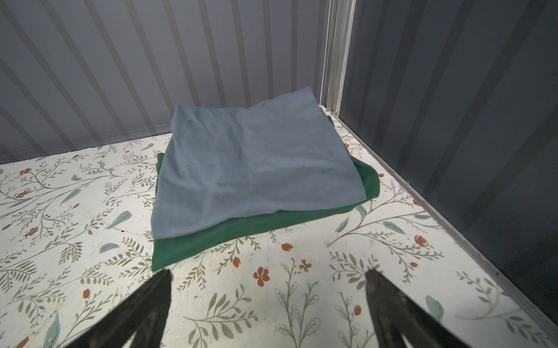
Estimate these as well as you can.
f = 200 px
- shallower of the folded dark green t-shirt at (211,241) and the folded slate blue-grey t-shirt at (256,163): The folded dark green t-shirt
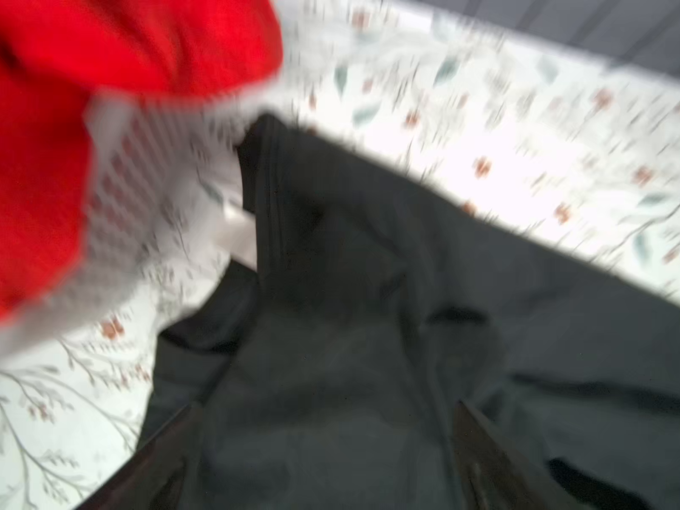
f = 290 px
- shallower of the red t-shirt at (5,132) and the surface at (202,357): The red t-shirt at (5,132)
